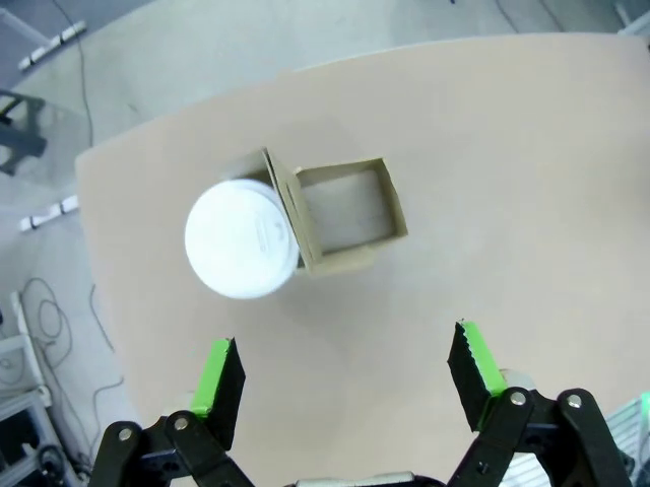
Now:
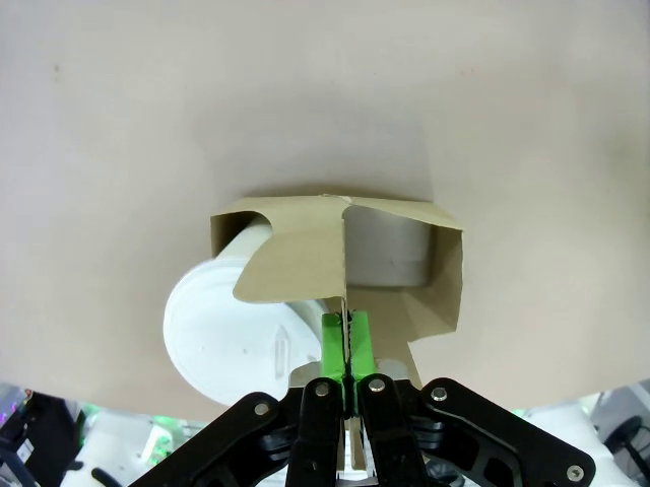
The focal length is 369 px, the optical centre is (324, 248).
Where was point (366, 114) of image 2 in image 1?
[553, 206]
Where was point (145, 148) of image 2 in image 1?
[416, 262]
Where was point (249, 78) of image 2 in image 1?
[482, 197]
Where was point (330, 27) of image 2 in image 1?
[519, 153]
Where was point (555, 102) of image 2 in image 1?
[636, 164]
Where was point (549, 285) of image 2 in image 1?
out of view
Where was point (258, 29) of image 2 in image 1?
[478, 161]
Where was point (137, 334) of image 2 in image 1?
[414, 419]
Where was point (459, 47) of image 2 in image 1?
[585, 148]
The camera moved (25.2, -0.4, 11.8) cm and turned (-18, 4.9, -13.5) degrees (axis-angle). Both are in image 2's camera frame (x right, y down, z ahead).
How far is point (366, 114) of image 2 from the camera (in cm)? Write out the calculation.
Same point in image 1: (553, 206)
Lens distortion: too large to triangulate
Estimated depth ≈ 30.1 cm
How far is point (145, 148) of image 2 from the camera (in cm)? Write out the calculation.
Same point in image 1: (416, 262)
Lens distortion: too large to triangulate
Estimated depth ≈ 31.3 cm
